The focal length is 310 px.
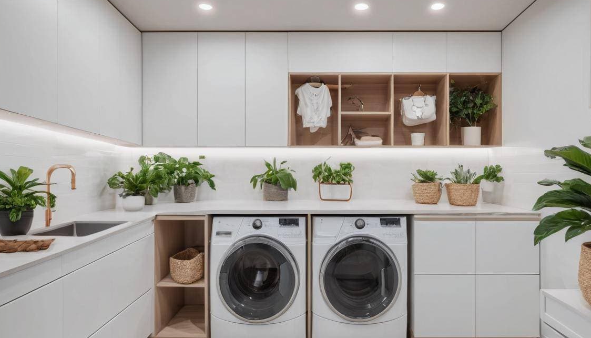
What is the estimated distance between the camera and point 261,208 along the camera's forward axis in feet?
7.19

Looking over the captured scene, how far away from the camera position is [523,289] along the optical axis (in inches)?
79.5

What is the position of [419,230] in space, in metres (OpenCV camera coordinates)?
(0.86, 0.43, 2.09)

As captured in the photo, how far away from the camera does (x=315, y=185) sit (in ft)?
9.41

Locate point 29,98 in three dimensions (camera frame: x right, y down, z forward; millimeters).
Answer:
(-1279, -336, 1577)

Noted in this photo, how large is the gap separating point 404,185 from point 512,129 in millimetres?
959

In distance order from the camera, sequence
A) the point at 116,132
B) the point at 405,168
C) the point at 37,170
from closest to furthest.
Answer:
the point at 37,170 < the point at 116,132 < the point at 405,168

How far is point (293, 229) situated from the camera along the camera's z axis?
2.10 m

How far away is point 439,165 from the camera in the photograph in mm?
2774

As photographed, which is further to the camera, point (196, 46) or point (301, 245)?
point (196, 46)

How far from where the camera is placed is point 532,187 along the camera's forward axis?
2092 mm

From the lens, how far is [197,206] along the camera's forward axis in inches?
95.0

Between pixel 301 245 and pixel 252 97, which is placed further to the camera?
pixel 252 97

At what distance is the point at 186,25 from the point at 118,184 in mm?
1357

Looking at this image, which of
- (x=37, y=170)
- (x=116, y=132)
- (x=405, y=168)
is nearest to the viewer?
(x=37, y=170)

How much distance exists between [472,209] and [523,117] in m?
0.83

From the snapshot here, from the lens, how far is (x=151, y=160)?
8.90 feet

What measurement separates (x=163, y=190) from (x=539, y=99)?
2853mm

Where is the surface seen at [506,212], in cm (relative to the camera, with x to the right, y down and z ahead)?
(144, 30, 203)

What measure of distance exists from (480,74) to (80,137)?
3114 mm

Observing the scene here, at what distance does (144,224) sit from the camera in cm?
207

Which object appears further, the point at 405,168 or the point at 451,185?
the point at 405,168

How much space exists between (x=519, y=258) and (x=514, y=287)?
0.20 meters
